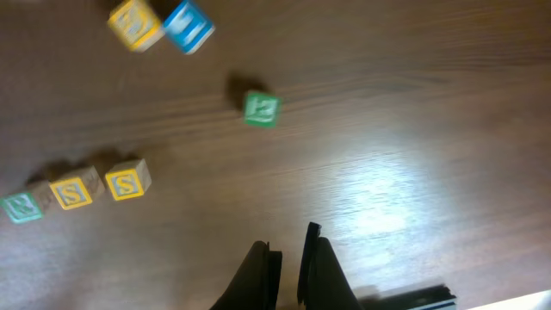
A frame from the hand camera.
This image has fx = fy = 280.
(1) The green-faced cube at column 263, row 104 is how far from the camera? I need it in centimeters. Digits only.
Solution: 26.5
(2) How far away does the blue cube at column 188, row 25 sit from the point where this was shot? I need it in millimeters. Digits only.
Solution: 234
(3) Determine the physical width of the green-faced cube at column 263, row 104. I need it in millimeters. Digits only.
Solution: 32
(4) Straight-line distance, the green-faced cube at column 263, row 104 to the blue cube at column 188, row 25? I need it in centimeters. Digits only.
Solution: 9.3
